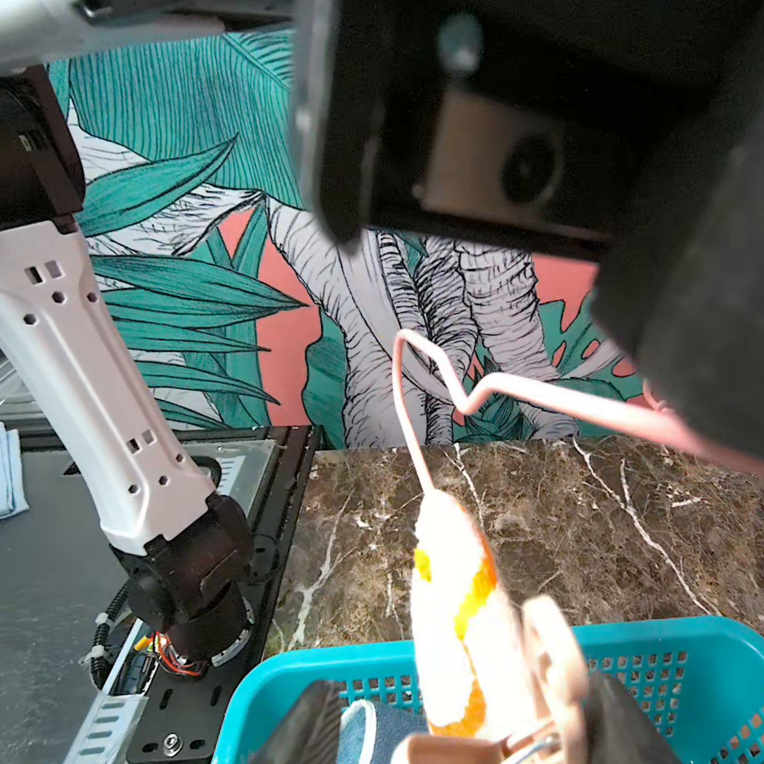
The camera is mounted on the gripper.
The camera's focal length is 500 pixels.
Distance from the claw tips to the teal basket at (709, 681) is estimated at 327 millimeters.
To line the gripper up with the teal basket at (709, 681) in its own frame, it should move 175 millimeters right and 218 millimeters down.
